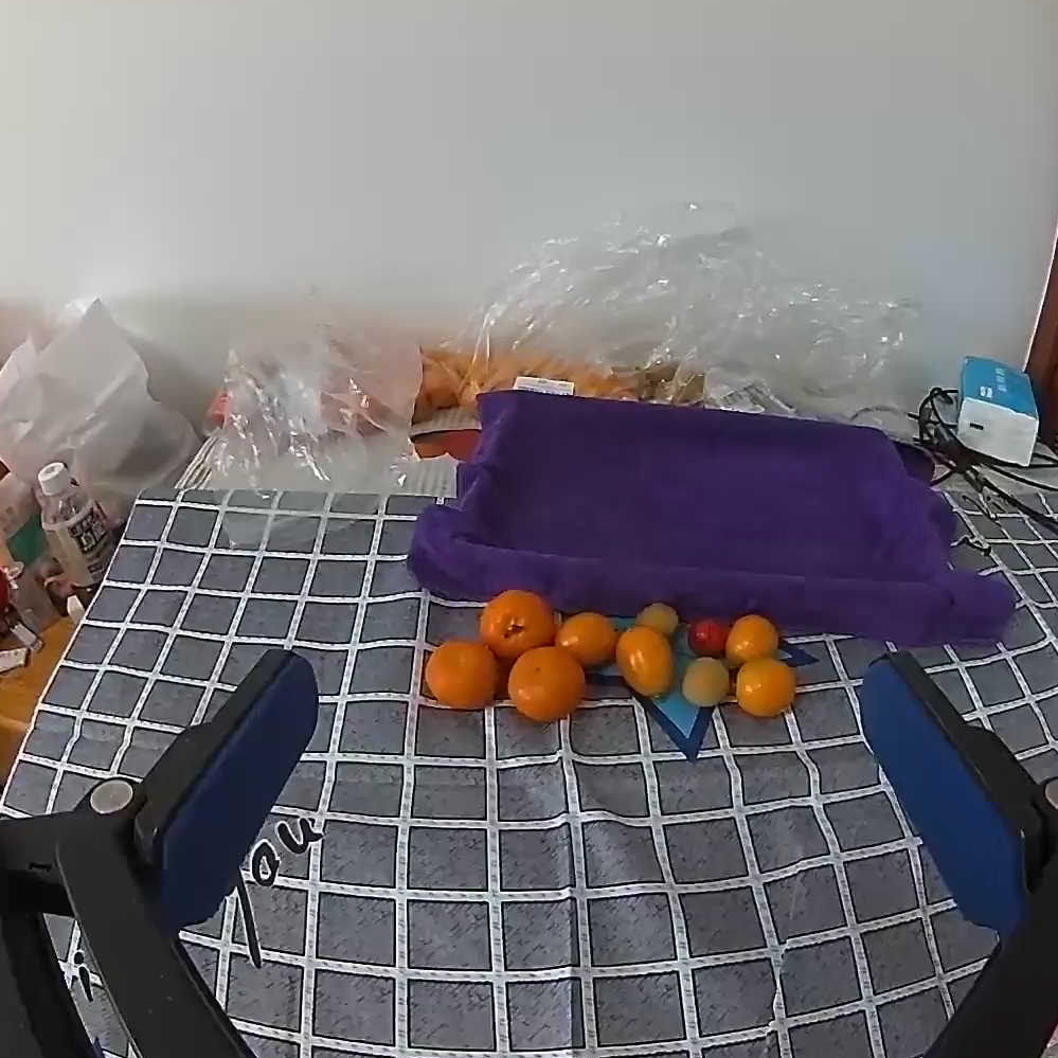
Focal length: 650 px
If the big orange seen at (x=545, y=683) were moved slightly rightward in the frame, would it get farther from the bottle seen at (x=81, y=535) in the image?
yes
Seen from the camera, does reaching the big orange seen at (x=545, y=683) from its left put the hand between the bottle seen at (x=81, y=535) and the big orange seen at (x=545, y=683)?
yes
